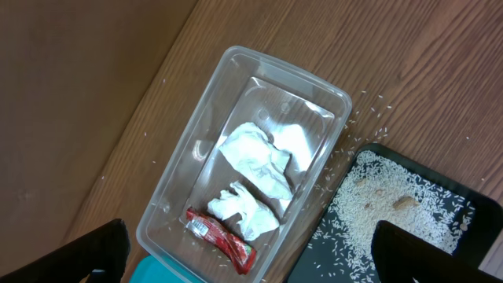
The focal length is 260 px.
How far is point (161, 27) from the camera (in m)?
0.448
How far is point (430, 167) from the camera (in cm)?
36.2
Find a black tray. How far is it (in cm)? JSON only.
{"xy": [477, 239], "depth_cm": 32.9}
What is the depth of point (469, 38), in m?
0.360
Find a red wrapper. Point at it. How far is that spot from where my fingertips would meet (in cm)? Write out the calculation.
Where the fingertips would meet: pixel (248, 234), depth ≈ 9.5 cm
Red wrapper: pixel (203, 225), depth ≈ 42.3 cm
Ahead = object depth − fingertip depth = 42.3 − 9.5 = 32.8 cm
Right of the fingertips ≈ -7.6 cm
Down from the fingertips ≈ 10.6 cm
Distance = √(ahead² + right² + down²) = √(32.8² + (-7.6)² + 10.6²) = 35.3 cm
